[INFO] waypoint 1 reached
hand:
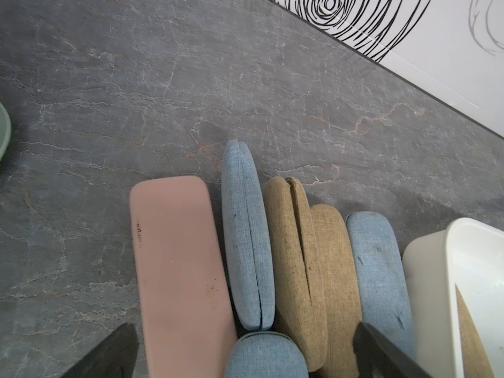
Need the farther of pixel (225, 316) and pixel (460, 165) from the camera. Pixel (460, 165).
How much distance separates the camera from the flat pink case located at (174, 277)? I'd say 18.6 centimetres.
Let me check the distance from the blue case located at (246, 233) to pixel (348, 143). About 24.0 centimetres, straight-line.
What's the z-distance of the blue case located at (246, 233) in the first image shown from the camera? It's roughly 18.8 centimetres from the lens.
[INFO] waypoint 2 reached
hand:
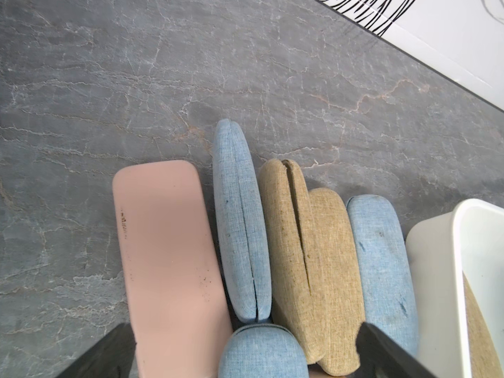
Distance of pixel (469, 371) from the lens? 19.0 centimetres.
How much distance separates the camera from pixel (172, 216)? Estimated at 18.7 centimetres.
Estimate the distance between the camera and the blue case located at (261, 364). The camera is 14.4 centimetres from the blue case located at (261, 364).
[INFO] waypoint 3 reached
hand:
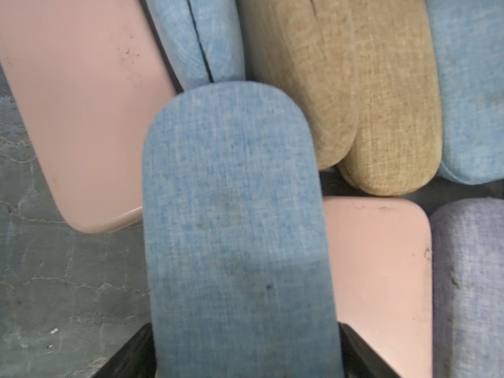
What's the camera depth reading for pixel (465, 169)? Depth: 13.6 centimetres.
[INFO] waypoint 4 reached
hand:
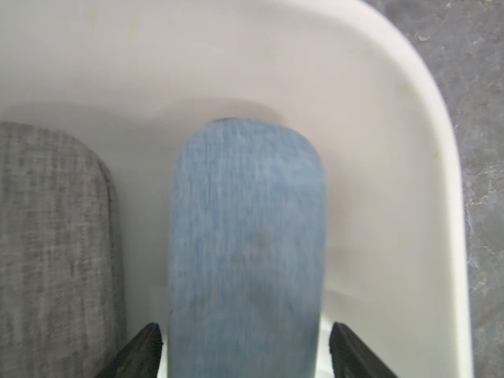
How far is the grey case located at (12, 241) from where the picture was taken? It's roughly 6.4 centimetres from the lens.
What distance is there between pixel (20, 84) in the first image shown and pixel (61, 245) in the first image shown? It's about 15.5 centimetres.
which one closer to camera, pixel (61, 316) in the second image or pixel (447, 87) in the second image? I'd say pixel (61, 316) in the second image.
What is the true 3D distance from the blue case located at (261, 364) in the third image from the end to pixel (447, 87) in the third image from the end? Around 53.8 centimetres, point to point.
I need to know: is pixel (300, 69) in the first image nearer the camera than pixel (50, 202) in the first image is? Nope
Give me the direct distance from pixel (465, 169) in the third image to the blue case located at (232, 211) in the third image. About 14.3 centimetres.
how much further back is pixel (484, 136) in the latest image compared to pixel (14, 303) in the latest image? Looks like 14.2 centimetres.
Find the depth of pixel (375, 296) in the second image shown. Roughly 23.3 centimetres.
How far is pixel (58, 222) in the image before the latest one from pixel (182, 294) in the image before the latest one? approx 10.6 centimetres
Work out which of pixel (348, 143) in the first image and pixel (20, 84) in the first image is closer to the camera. Closer: pixel (20, 84) in the first image
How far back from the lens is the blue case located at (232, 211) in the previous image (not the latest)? Approximately 7.1 centimetres.
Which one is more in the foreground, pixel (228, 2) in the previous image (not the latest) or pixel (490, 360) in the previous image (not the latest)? The nearer one is pixel (228, 2) in the previous image (not the latest).
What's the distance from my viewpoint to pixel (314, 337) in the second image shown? Roughly 16.7 centimetres.
